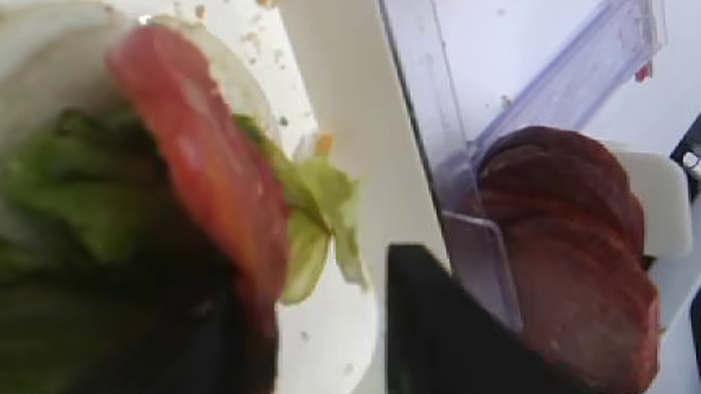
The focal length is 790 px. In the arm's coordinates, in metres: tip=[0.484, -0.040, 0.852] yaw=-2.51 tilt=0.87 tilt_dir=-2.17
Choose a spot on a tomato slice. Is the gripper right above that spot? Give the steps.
Tomato slice: at (205, 172)
Where the gripper would land: (98, 236)
Offset right in the image: about -0.019 m (measured in the arm's xy plane; from this camera angle, the point appears right of the landing spot)
Offset up in the image: about 0.023 m
Image right, in the arm's axes = (cos(yaw), sin(yaw)) = (cos(-2.51), sin(-2.51)) = (-0.807, -0.590)
Image up, in the arm's axes = (-sin(yaw), cos(yaw)) = (0.590, -0.807)
Move = offset right * image right + offset up * image up = -0.019 * (-0.807, -0.590) + 0.023 * (0.590, -0.807) = (0.029, -0.007) m
Goal = tip + move = (0.484, -0.040) + (0.029, -0.007) = (0.513, -0.047) m
Length of the move = sqrt(0.029^2 + (-0.007)^2) = 0.030 m
Lined up (within 0.02 m)? 0.030 >= 0.02, so no
